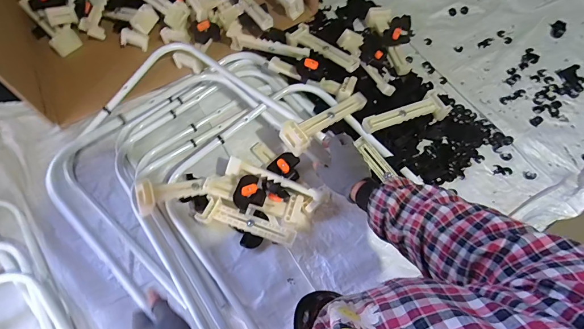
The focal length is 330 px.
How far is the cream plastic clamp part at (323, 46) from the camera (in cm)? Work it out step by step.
Edge pixels: (286, 33), (357, 68)
True span ≈ 18.6 cm
Apparent span = √((357 - 286)² + (68 - 33)²) = 79 px
Distance from the camera = focal length × true span / apparent span = 330 × 18.6 / 79 = 77.7 cm
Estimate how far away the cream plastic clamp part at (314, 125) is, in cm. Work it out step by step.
Edge pixels: (286, 147), (360, 92)
True span ≈ 18.8 cm
Apparent span = √((360 - 286)² + (147 - 92)²) = 92 px
Distance from the camera = focal length × true span / apparent span = 330 × 18.8 / 92 = 67.4 cm
